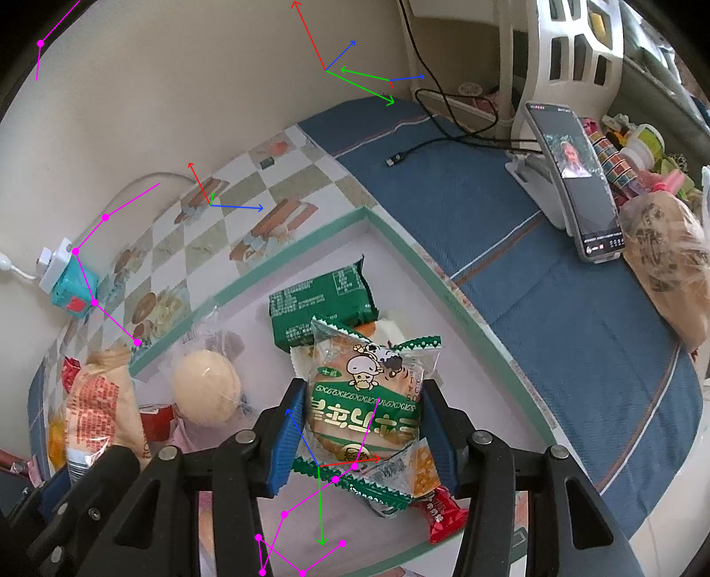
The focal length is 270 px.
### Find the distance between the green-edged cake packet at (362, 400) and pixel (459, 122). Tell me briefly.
Around 0.390m.

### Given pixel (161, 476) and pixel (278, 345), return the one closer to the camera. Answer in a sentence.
I'd say pixel (161, 476).

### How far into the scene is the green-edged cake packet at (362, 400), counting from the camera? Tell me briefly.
0.106m, roughly.

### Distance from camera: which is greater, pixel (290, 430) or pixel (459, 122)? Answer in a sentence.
That would be pixel (459, 122).

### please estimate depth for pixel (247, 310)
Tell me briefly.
About 0.225m.

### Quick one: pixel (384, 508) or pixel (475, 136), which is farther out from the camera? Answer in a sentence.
It's pixel (475, 136).

